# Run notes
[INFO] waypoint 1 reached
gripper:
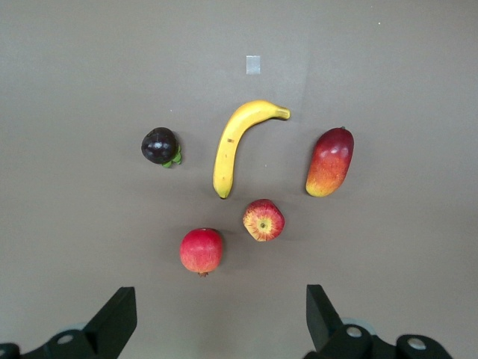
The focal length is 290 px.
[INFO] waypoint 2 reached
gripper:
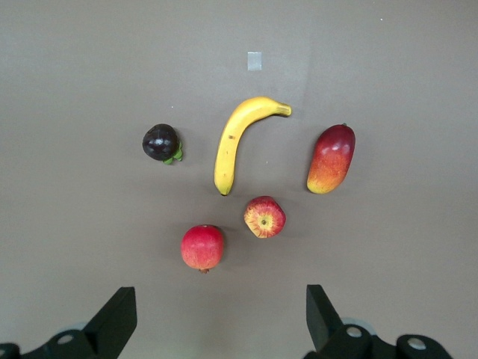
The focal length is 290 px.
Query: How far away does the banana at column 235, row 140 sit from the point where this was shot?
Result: Roughly 48.2 cm.
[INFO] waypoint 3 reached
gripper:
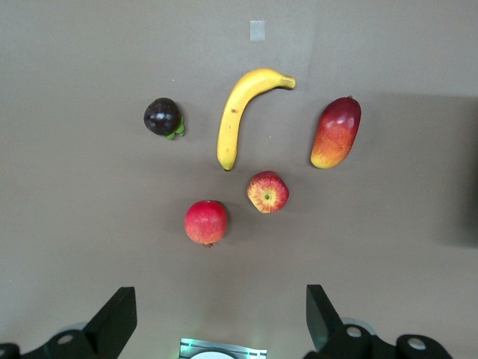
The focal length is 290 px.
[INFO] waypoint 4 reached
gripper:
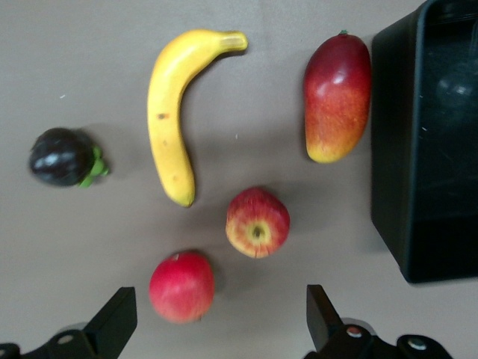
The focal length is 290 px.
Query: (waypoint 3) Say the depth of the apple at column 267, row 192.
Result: Estimated at 48.0 cm.
